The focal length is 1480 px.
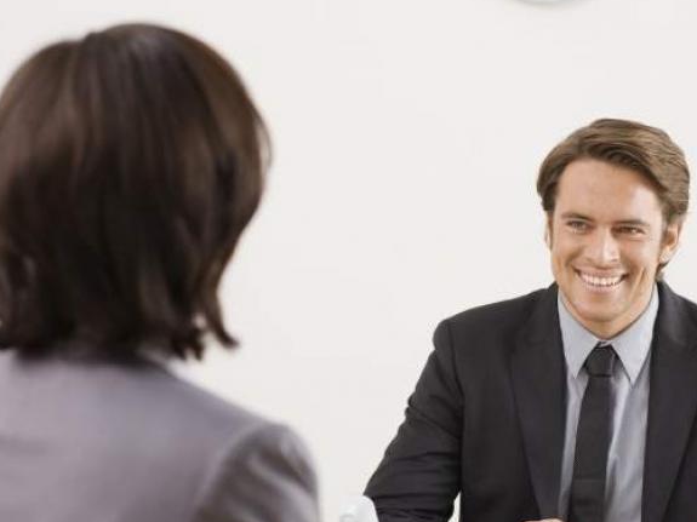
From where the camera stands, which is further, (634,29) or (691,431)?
(634,29)

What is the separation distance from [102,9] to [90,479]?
10.1 ft

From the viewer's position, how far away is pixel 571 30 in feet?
12.2

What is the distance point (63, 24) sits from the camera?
3.89 m

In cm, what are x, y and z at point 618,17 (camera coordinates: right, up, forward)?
(68, 61, 368)

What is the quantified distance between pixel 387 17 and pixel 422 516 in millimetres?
1807

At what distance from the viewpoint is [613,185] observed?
230cm

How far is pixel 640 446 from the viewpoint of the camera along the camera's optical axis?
224cm

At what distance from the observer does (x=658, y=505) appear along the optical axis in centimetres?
218

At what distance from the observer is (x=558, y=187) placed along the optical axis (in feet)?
7.77

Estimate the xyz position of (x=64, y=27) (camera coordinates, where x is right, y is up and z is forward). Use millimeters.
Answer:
(-744, 615, 3896)

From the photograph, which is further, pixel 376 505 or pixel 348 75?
pixel 348 75

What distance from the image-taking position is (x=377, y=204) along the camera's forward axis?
149 inches

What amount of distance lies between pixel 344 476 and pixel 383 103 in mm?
967

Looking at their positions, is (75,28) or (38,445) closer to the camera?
(38,445)

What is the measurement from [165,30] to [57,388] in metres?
0.25

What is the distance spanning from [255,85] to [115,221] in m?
2.89

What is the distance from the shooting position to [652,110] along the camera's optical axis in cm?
367

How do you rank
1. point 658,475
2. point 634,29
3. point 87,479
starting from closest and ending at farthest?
1. point 87,479
2. point 658,475
3. point 634,29

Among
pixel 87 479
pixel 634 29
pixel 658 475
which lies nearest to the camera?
pixel 87 479

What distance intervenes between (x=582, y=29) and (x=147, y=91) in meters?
2.87

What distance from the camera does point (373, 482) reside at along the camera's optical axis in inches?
90.1

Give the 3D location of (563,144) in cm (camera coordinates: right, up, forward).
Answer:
(35, 19, 236)
